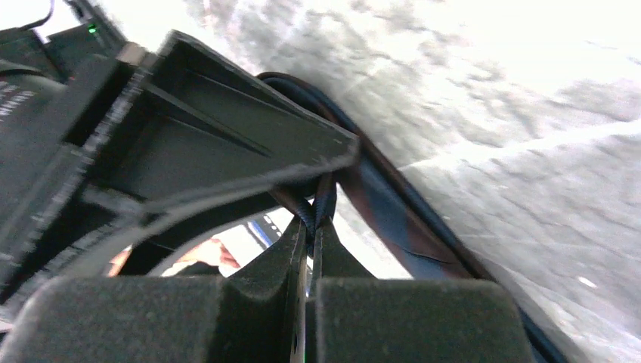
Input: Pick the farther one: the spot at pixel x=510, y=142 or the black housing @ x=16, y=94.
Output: the black housing @ x=16, y=94
